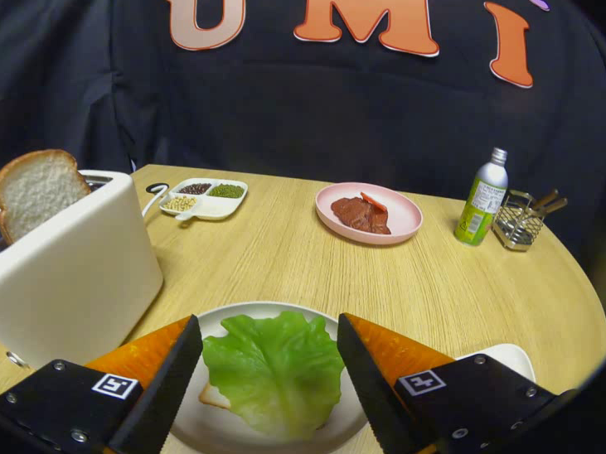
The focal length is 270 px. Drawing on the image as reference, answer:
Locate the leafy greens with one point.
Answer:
(275,373)

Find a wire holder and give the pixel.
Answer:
(520, 219)

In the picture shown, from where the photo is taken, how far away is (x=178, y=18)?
0.551m

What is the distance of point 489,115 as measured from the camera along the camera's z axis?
21.50 inches

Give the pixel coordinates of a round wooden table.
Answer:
(296,265)

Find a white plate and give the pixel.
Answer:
(230, 431)

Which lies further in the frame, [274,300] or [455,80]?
[455,80]

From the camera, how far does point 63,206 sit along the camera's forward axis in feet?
0.525

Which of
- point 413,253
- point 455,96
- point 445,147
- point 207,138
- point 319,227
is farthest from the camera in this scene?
point 207,138

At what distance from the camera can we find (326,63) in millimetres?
582

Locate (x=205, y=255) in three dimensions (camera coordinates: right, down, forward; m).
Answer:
(-0.144, 0.050, 0.383)

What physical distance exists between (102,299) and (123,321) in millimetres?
47

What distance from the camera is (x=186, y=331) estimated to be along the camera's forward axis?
0.397 ft

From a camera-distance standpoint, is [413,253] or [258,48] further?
[258,48]

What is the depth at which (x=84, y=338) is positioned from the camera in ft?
0.511

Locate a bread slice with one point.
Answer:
[35, 190]

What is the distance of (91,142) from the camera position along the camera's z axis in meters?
0.694

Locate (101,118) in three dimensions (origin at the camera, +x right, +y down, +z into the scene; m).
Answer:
(-0.703, -0.437, 0.690)

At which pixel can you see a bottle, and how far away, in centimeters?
(482, 199), 40.0 centimeters

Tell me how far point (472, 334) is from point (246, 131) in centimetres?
79.1

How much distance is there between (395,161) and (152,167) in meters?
0.706

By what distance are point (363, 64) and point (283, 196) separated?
44.6 centimetres

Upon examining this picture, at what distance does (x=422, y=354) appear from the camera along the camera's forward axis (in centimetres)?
9.8
